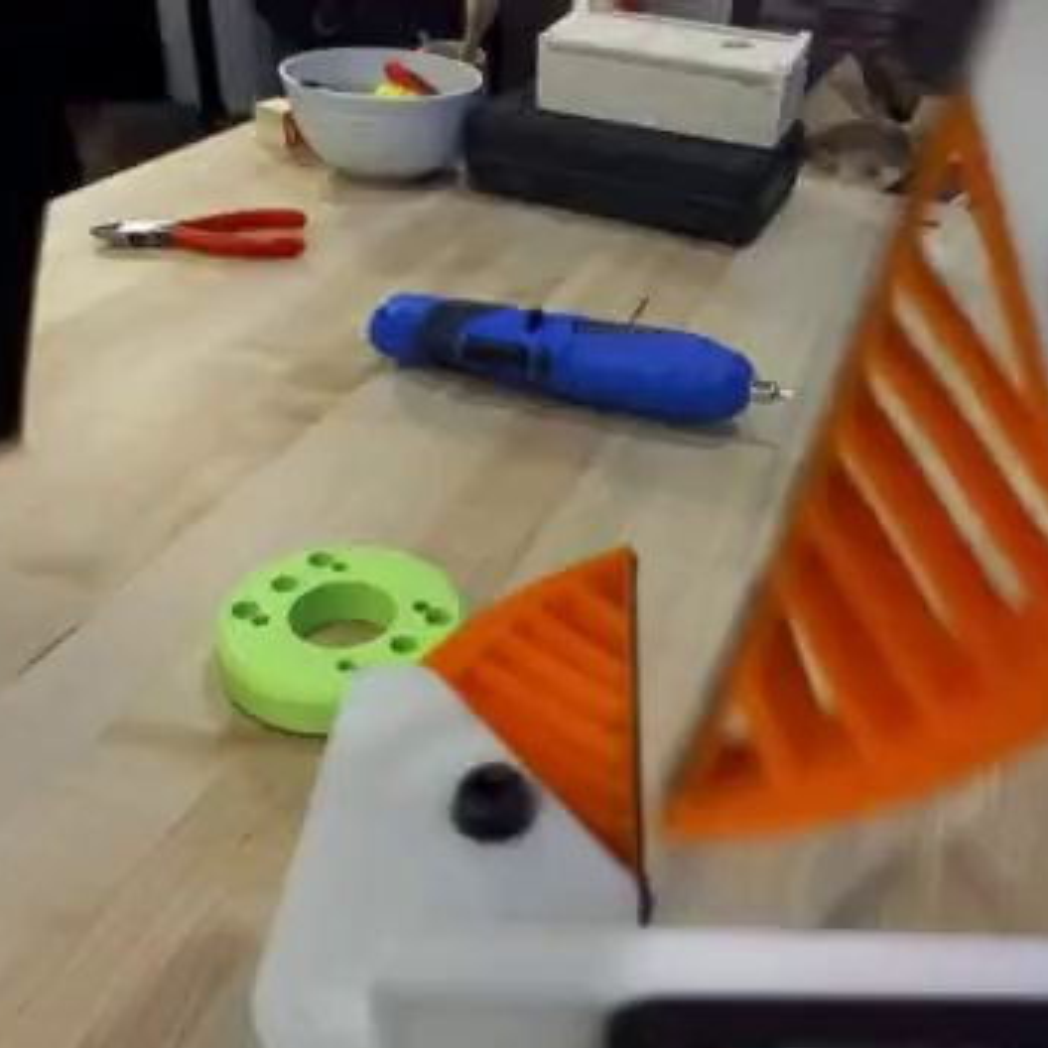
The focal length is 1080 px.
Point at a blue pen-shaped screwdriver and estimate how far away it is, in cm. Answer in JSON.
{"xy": [552, 355], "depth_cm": 55.7}
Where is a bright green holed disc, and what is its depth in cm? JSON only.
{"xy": [331, 632], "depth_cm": 41.2}
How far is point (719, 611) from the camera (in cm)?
44.9
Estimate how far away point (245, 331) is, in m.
0.616
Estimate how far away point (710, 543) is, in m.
0.488
